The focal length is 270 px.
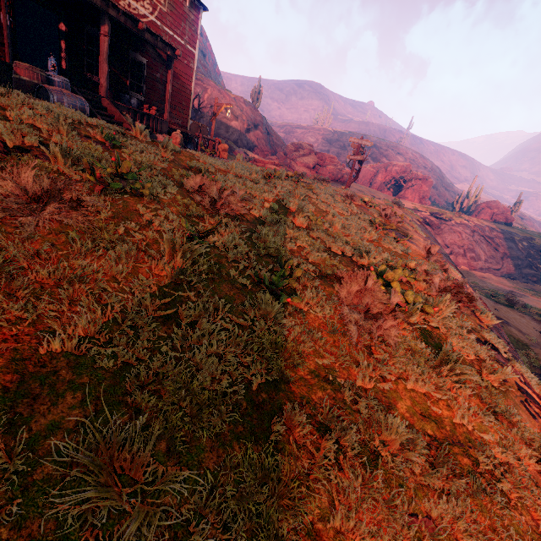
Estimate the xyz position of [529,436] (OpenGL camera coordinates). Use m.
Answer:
(3.23, -2.07, -3.37)

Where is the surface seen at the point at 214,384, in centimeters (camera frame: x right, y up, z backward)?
(-48, -97, -230)

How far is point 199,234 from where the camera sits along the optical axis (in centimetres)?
412

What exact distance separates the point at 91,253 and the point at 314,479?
298cm

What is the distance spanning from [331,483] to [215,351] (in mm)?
1396

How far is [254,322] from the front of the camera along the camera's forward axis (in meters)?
3.12

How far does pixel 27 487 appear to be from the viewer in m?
1.39

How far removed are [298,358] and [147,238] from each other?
255 cm

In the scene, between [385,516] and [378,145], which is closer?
[385,516]

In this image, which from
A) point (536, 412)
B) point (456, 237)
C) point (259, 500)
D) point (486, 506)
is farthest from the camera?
point (456, 237)

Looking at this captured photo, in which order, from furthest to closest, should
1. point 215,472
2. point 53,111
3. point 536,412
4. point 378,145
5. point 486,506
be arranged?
point 378,145, point 53,111, point 536,412, point 486,506, point 215,472

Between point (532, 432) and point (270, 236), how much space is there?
14.7 ft

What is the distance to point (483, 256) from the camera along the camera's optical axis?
100ft

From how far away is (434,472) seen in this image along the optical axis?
248 cm

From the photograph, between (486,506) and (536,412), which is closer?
(486,506)

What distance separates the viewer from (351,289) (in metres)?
3.63

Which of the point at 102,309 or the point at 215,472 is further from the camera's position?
the point at 102,309

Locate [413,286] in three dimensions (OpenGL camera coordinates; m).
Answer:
(2.89, -0.32, -5.46)

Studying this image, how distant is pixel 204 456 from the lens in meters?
1.78

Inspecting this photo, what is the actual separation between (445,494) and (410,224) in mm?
14579

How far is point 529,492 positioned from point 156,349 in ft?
13.1

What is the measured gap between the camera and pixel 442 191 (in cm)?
6091

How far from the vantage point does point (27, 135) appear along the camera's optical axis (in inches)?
163
